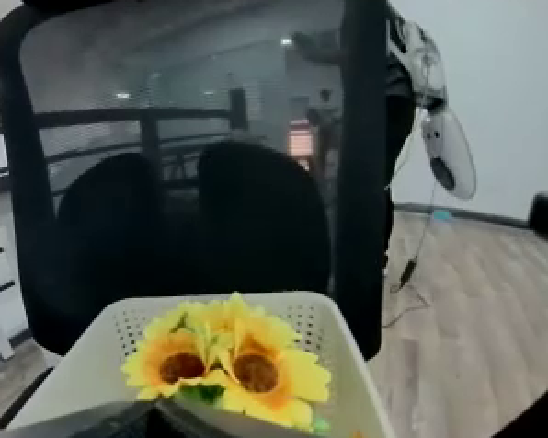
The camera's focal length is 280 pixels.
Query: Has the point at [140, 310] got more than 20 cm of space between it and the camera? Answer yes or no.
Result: Yes.
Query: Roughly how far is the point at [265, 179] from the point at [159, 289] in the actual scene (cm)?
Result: 18.1 cm.
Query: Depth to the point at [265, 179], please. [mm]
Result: 313 mm.
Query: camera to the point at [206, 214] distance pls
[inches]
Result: 12.2 in.
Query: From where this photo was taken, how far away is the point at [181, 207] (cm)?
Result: 30.4 cm.
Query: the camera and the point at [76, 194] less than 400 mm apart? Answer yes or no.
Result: Yes.
